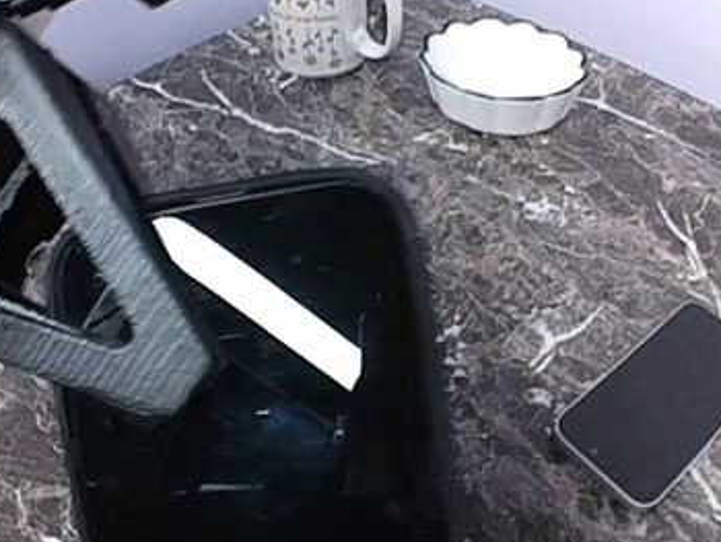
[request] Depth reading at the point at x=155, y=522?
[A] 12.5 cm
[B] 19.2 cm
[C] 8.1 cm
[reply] [A]
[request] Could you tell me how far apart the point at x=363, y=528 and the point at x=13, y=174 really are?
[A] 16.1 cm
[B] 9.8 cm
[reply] [B]
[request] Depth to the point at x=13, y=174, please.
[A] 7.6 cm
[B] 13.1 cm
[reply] [B]
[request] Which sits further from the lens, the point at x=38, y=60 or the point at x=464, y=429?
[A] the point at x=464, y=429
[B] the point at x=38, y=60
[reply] [A]
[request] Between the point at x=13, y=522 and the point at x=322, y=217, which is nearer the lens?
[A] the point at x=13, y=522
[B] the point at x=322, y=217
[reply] [B]
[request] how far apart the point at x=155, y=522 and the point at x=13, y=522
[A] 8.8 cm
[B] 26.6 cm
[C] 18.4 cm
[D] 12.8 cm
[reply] [B]
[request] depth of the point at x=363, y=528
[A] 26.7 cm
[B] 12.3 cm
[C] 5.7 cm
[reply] [B]
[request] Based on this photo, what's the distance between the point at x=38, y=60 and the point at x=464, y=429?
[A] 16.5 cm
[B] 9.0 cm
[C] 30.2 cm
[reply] [C]
